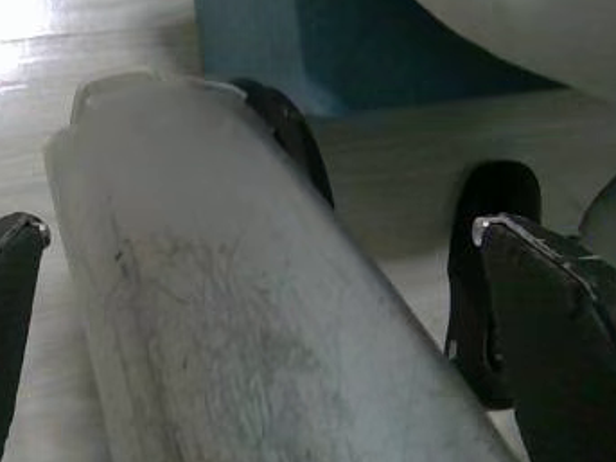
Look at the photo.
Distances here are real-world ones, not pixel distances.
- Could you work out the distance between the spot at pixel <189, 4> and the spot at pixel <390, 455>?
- The spot at pixel <189, 4> and the spot at pixel <390, 455> are 46.9 centimetres apart.
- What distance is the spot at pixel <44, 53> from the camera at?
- The spot at pixel <44, 53> sits 49.7 centimetres from the camera.
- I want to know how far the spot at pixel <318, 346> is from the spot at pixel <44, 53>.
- Measured in 3D, the distance from the spot at pixel <318, 346> to the spot at pixel <44, 53> is 44.0 centimetres.
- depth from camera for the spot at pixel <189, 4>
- The spot at pixel <189, 4> is at a depth of 52.8 centimetres.
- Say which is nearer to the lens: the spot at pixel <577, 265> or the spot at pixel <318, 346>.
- Of the spot at pixel <577, 265> and the spot at pixel <318, 346>, the camera is closer to the spot at pixel <577, 265>.
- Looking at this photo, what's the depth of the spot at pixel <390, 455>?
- Looking through the camera, the spot at pixel <390, 455> is about 11.6 centimetres away.
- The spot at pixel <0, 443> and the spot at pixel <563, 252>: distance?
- The actual distance between the spot at pixel <0, 443> and the spot at pixel <563, 252> is close to 7.5 centimetres.
